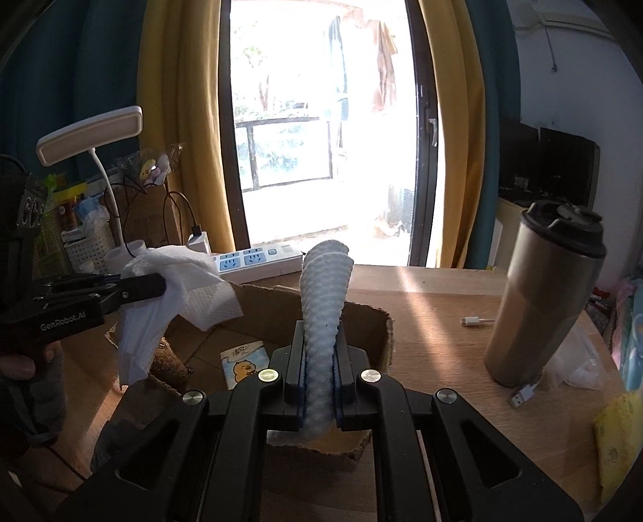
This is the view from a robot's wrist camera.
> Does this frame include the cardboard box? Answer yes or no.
yes
